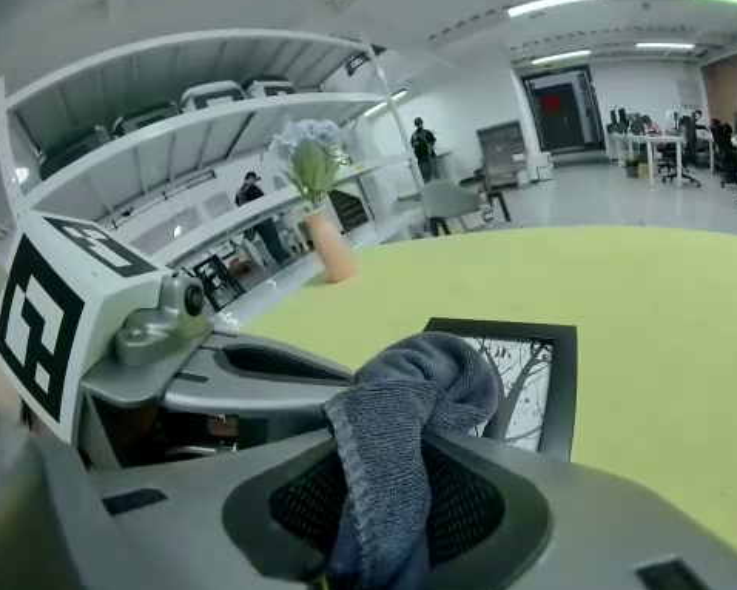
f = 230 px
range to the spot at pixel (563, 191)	289 cm
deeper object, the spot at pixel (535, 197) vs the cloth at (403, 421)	The spot at pixel (535, 197)
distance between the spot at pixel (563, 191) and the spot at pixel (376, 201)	328 cm
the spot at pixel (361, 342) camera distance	24 cm
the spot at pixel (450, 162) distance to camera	455 cm
